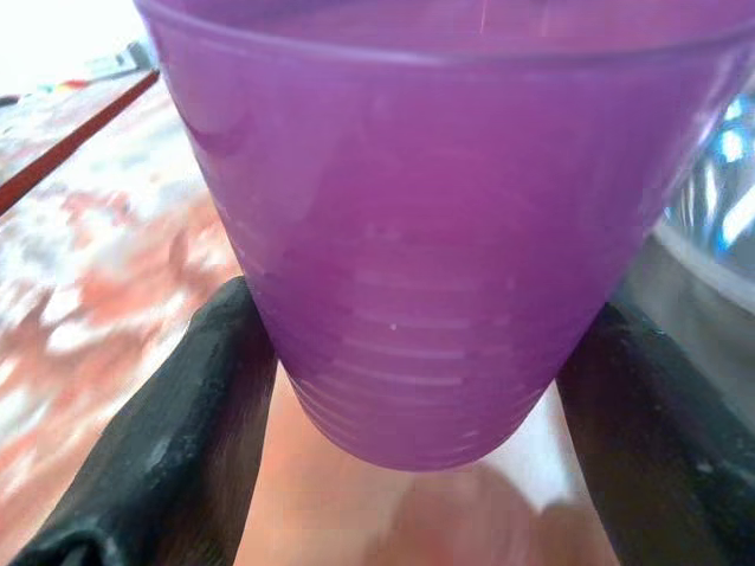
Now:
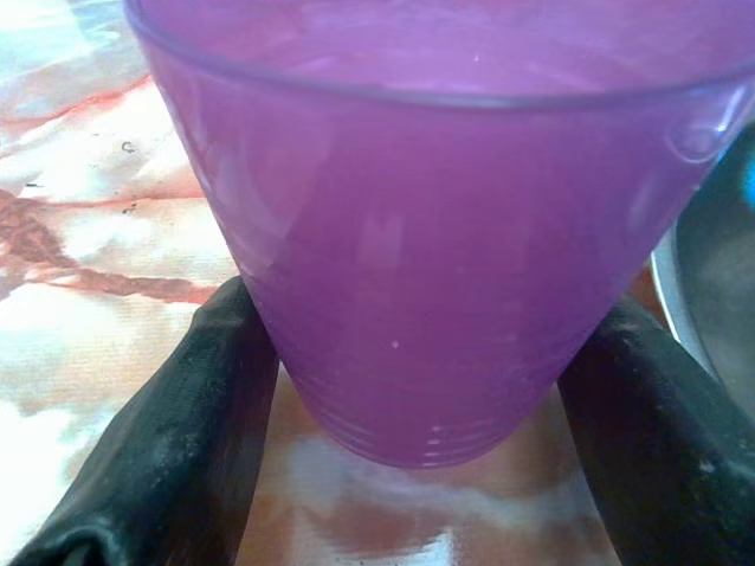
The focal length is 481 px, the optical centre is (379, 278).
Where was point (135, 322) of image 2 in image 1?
hidden
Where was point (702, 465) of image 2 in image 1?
on the gripper
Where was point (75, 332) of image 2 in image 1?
hidden
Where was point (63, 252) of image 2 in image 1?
hidden
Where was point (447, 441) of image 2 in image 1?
on the gripper
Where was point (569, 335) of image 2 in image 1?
on the gripper
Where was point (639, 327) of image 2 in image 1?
on the gripper
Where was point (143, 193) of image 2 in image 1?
hidden
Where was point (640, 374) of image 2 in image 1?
on the gripper
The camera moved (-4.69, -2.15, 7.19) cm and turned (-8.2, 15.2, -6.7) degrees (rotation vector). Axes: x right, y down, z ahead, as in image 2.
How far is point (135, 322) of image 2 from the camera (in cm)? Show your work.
In image 1: hidden, so can't triangulate
Estimated depth ≈ 11.8 cm
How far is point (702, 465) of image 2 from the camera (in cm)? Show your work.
In image 1: it moves with the camera, so can't triangulate
Estimated depth ≈ 5.4 cm
